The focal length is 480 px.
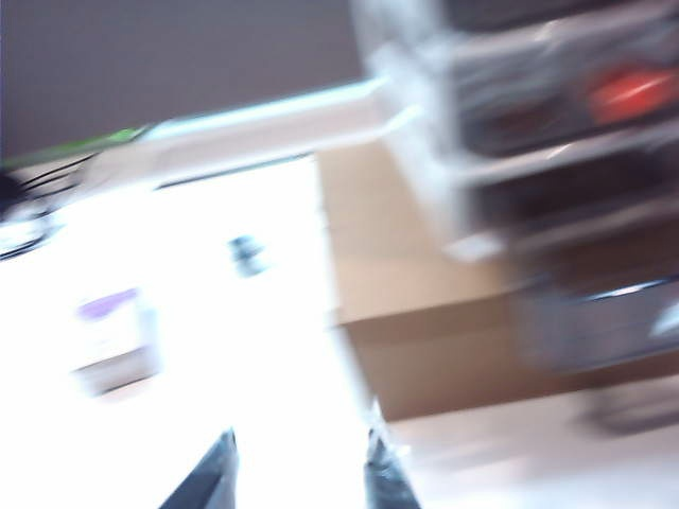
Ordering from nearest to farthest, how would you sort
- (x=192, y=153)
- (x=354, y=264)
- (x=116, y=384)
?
(x=354, y=264), (x=116, y=384), (x=192, y=153)

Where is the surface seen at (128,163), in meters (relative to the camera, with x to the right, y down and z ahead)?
(-0.279, -0.117, 0.615)

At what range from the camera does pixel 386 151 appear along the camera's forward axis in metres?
0.334

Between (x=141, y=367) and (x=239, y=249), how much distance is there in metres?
0.125

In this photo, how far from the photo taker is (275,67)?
1.960 ft

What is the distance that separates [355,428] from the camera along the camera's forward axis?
0.918 ft

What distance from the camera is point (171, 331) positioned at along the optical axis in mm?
371

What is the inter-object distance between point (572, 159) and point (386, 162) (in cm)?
14.5

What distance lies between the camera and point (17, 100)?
604 millimetres

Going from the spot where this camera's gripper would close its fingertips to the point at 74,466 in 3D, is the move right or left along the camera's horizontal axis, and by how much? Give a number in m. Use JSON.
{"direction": "left", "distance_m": 0.159}

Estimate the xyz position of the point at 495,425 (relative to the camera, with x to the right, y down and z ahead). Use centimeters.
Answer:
(8.1, 9.3, 26.6)

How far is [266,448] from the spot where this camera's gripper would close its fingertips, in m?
0.205

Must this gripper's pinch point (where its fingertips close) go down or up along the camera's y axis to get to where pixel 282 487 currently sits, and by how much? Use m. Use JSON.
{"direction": "down", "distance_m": 0.088}

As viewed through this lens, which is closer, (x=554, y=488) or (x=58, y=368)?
(x=554, y=488)

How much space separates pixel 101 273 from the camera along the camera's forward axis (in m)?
0.448

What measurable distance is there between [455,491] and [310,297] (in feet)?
0.573

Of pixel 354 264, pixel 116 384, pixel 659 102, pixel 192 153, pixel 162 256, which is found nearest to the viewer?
pixel 659 102

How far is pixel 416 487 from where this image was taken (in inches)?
9.78

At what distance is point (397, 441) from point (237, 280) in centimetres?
19.7

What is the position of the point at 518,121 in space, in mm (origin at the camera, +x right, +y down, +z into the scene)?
(67, -53, 192)

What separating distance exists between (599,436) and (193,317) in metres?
0.286

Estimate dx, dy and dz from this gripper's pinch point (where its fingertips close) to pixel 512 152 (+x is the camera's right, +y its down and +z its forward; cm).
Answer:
(7.6, -8.0, 10.2)

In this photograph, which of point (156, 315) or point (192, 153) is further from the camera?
point (192, 153)

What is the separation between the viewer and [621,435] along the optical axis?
0.249 m

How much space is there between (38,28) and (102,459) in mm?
506

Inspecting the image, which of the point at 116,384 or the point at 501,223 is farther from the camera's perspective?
the point at 116,384

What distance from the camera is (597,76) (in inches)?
7.18
